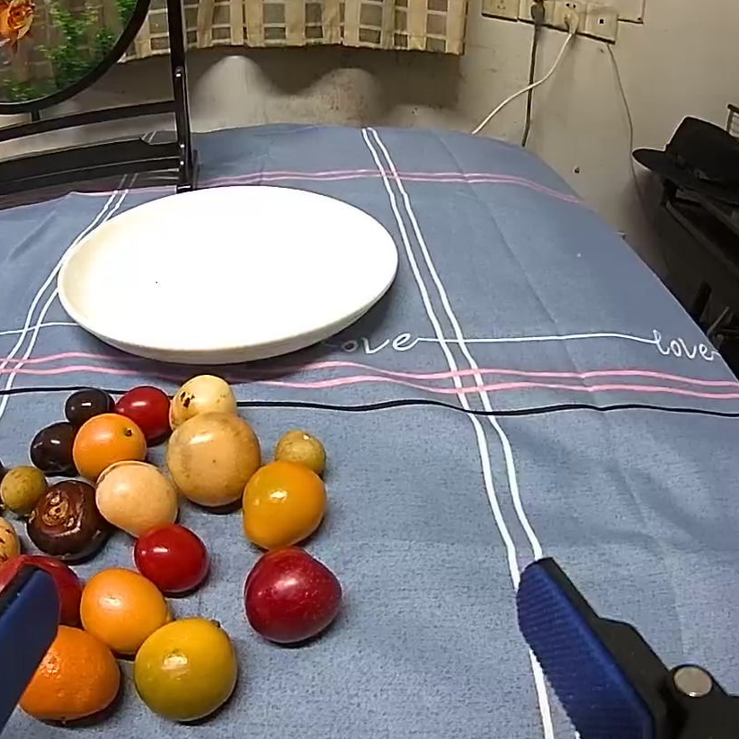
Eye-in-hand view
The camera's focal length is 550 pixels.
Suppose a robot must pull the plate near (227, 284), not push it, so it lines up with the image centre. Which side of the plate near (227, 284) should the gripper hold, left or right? right
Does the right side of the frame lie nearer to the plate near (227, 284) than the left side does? no
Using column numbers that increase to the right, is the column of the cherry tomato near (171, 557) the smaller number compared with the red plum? yes
